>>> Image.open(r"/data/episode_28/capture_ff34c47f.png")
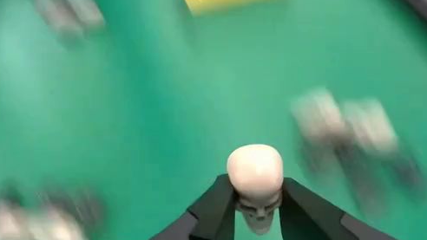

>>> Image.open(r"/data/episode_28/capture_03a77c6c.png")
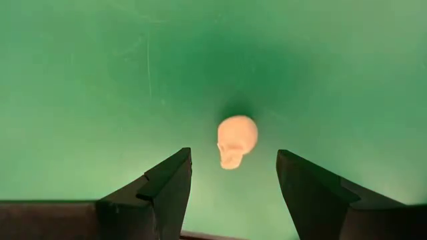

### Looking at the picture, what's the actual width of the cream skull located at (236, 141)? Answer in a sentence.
I'd estimate 0.9 in.

